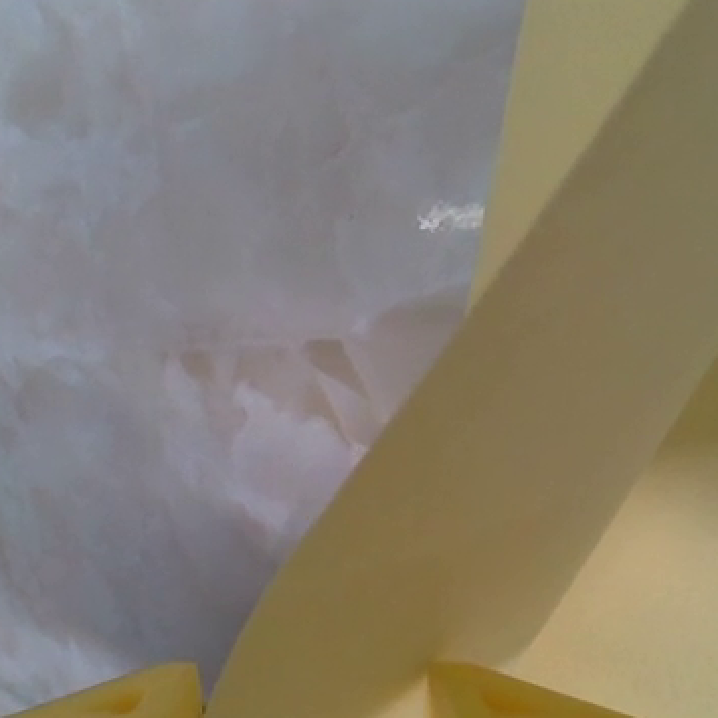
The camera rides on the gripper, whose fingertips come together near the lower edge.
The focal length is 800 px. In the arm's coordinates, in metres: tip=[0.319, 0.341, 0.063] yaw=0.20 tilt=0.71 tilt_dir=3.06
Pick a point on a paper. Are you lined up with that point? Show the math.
Paper: at (445, 551)
Going straight down, the gripper lands at: (315, 699)
Error right in the picture ≈ 0.011 m
Error up in the picture ≈ 0.020 m
Picture right, in the arm's axes = (cos(yaw), sin(yaw)) = (cos(0.20), sin(0.20)) = (0.980, 0.199)
Picture up, in the arm's axes = (-sin(yaw), cos(yaw)) = (-0.199, 0.980)
Move = error right × picture right + error up × picture up = 0.011 × (0.980, 0.199) + 0.020 × (-0.199, 0.980) = (0.007, 0.022) m
New position = tip + move = (0.319, 0.341) + (0.007, 0.022) = (0.326, 0.363) m
Distance to move = √(0.007² + 0.022²) = 0.023 m
Lined up (within 0.02 m)? 0.023 ≥ 0.02, so no
